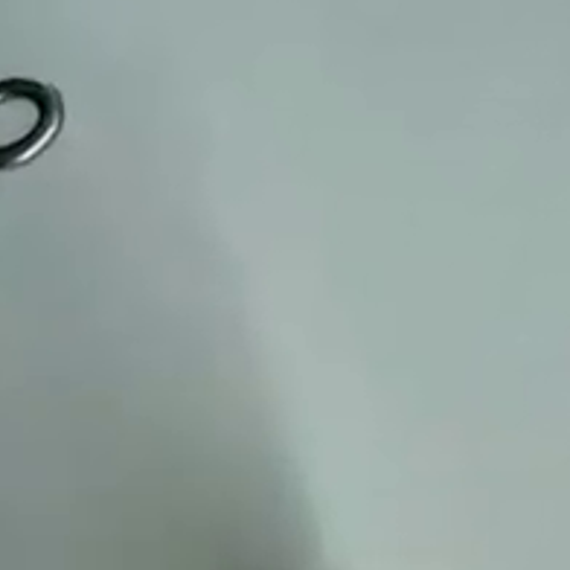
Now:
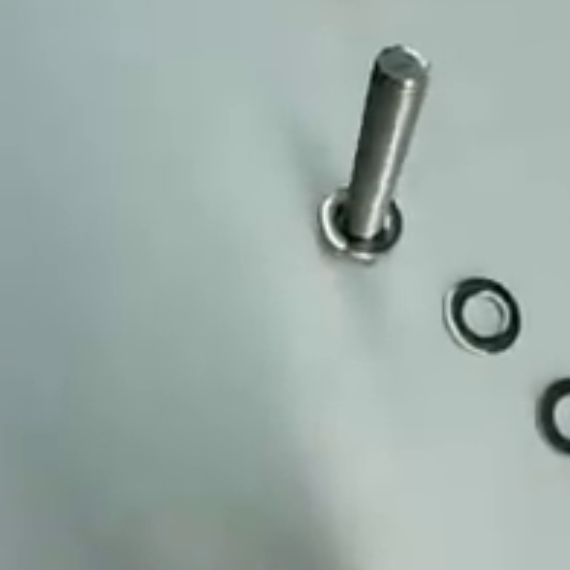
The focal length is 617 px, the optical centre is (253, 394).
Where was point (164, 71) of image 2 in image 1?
out of view
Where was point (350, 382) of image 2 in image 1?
out of view
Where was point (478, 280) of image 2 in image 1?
out of view
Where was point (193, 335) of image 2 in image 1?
out of view
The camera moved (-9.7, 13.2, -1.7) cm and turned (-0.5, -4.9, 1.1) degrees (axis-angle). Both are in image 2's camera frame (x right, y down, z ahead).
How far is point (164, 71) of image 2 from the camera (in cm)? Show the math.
Match in image 1: out of view, so can't triangulate
Depth by eye ~ 16.2 cm
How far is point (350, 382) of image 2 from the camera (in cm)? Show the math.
Match in image 1: out of view, so can't triangulate
Depth by eye ~ 13.9 cm
